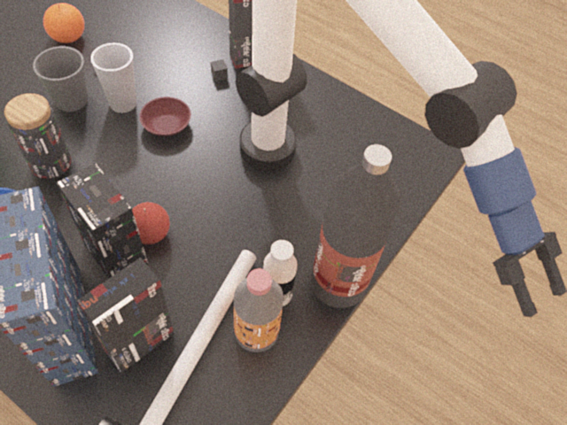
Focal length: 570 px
Input: Along the camera's optical axis, how much farther is pixel (x=451, y=384) than the cube at pixel (x=219, y=70) (millimeters)?
Output: It's 590 mm farther away.
Input: Along the camera's optical axis, how much farther is pixel (x=155, y=131) than pixel (x=70, y=352) (millimeters)?
Output: It's 320 mm farther away.
Input: Along the camera's optical axis, how much farther is pixel (x=47, y=19) than the box at pixel (x=128, y=313) (millimeters)?
Output: It's 411 mm farther away.
Input: What's the distance to the bottle at pixel (x=355, y=229) from the camera position (millimeters)?
Output: About 687 mm.
